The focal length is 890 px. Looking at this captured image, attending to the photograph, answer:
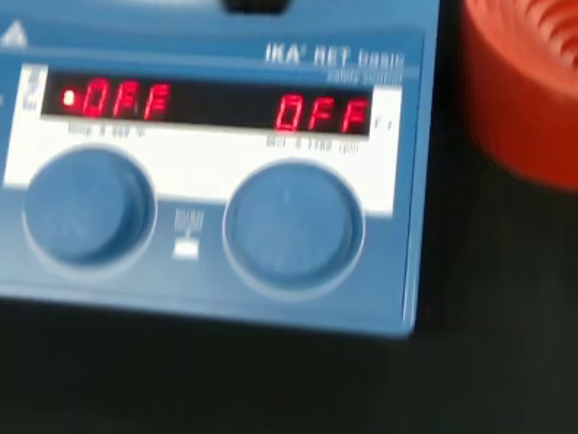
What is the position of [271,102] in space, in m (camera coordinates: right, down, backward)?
(-0.005, -0.034, -0.265)

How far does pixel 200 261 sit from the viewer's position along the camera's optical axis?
250 mm

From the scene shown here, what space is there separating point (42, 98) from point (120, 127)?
0.027 m

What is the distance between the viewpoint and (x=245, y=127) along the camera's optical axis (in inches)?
10.34

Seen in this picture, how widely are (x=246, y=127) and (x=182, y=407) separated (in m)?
0.088

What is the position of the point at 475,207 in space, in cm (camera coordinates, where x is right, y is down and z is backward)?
(6.3, -0.3, -30.6)

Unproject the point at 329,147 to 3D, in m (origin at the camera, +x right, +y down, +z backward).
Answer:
(0.012, -0.020, -0.259)

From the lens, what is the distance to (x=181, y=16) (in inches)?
11.00

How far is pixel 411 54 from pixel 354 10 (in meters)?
0.024

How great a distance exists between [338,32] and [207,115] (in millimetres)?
48

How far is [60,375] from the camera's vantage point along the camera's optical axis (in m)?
0.279

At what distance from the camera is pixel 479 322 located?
0.285m

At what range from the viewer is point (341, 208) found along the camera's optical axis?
24.9cm

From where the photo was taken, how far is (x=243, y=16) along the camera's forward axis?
27.9 cm

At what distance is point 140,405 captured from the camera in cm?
27.4

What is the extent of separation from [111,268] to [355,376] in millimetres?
84

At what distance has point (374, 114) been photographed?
262mm

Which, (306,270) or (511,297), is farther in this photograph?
(511,297)

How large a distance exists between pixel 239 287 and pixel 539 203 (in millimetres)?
118
